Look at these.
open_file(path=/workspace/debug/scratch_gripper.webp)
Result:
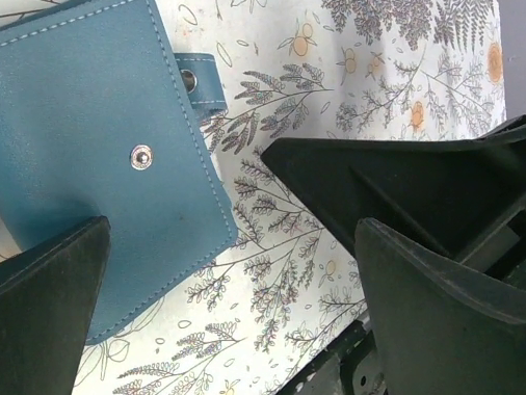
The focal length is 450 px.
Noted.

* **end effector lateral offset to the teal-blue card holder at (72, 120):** left 0.049 m
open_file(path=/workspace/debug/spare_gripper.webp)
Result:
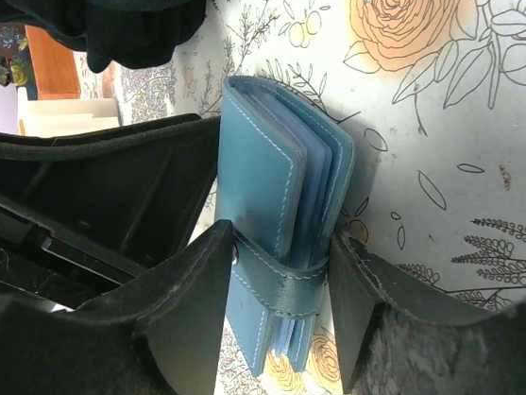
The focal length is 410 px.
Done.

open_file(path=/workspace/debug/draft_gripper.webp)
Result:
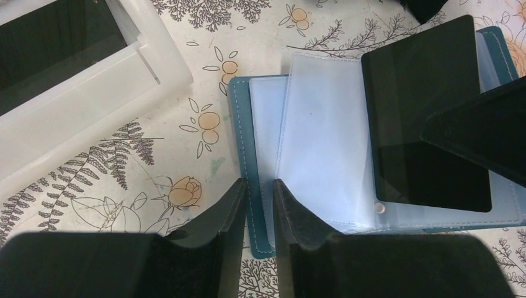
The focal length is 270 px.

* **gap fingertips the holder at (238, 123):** 0.037 m
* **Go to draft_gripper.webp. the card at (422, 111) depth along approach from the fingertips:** 0.015 m
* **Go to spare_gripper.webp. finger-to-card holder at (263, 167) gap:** 0.026 m
